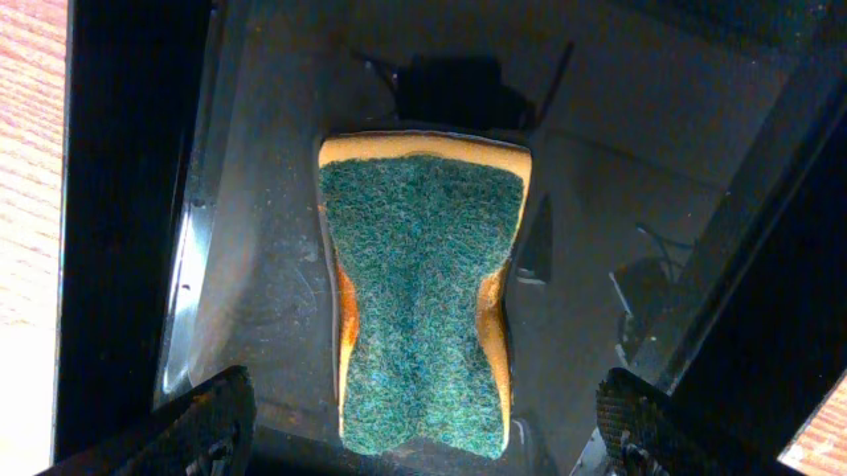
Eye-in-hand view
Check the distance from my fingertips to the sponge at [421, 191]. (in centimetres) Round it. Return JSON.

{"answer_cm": 5}

